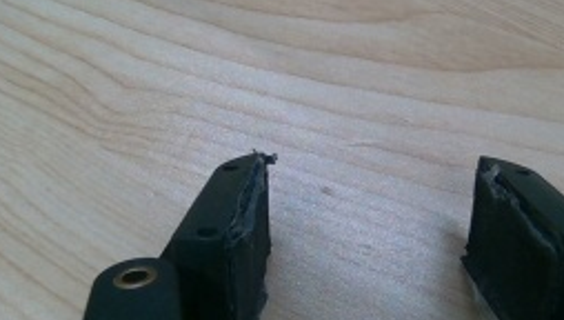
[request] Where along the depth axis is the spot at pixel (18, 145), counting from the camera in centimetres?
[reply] 13.0 centimetres
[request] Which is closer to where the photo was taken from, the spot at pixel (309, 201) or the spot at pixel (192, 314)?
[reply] The spot at pixel (192, 314)
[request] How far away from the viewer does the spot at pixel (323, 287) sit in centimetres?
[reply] 10.3 centimetres
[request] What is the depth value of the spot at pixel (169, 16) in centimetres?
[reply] 15.2 centimetres
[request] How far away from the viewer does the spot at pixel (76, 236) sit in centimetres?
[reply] 11.5 centimetres
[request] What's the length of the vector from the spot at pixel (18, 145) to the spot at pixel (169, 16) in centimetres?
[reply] 5.6 centimetres
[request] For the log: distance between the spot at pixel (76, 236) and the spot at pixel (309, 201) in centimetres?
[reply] 5.4 centimetres
